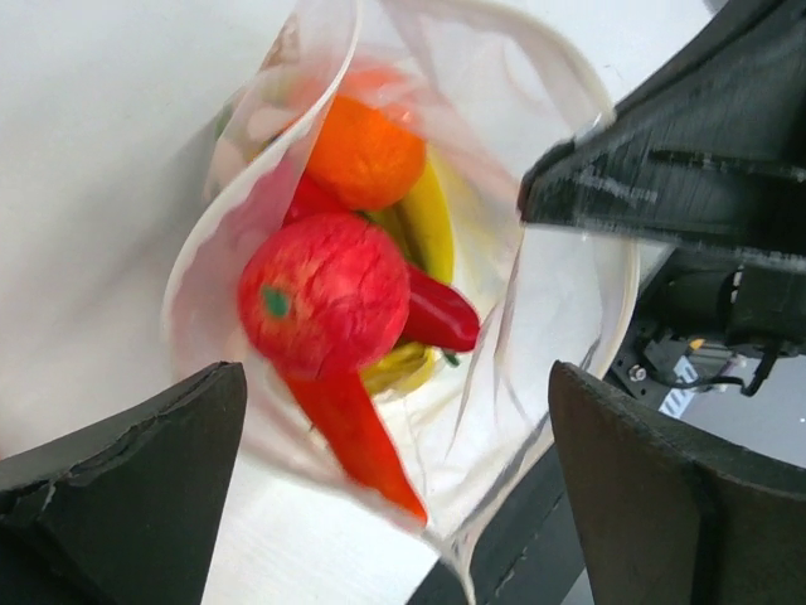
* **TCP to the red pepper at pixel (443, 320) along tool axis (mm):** 81
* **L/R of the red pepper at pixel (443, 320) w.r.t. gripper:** right
